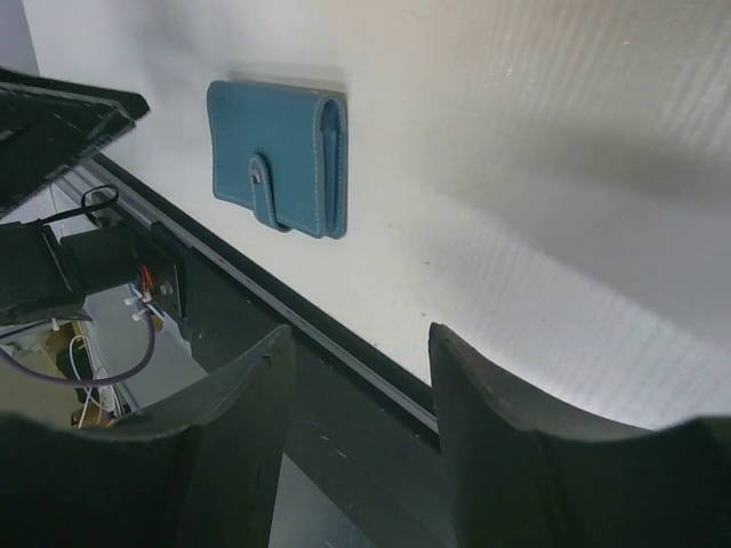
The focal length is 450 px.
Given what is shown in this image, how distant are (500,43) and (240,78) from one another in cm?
17.1

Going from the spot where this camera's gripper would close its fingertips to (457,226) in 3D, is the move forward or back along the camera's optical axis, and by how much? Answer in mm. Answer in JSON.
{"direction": "forward", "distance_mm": 59}

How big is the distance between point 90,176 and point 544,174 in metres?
0.51

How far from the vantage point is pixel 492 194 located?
0.19 m

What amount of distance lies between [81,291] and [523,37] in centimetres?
42.1

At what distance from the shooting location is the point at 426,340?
24.4cm

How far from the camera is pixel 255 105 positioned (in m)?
0.25

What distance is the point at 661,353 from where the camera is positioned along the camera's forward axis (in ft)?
0.56

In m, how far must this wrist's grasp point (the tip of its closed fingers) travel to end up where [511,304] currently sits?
0.09

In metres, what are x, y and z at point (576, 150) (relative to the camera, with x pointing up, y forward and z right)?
(0.047, 0.168, 0.079)

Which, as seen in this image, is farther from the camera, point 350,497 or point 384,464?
point 350,497

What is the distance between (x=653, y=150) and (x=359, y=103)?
0.436 feet

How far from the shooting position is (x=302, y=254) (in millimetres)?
290

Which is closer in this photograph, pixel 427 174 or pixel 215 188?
pixel 427 174

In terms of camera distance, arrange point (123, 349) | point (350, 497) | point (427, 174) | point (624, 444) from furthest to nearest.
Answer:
point (123, 349) → point (350, 497) → point (427, 174) → point (624, 444)

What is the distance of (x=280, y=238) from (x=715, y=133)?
23.3 cm

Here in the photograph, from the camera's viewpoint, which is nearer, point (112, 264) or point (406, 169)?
point (406, 169)

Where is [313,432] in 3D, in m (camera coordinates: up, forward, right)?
(-0.118, 0.339, -0.041)

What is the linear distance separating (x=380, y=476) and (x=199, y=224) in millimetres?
246

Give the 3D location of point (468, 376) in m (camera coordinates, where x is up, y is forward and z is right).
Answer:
(-0.022, 0.098, 0.022)

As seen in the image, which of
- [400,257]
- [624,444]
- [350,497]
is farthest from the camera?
[350,497]

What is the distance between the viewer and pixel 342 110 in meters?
0.23

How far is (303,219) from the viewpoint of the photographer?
0.818ft

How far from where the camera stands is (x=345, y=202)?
24.5cm

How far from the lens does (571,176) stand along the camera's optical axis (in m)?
0.17

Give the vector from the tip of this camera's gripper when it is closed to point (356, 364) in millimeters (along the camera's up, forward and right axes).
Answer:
(-40, 140, -5)

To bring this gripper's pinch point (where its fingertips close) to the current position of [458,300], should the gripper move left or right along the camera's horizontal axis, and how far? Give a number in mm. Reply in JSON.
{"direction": "right", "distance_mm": 46}
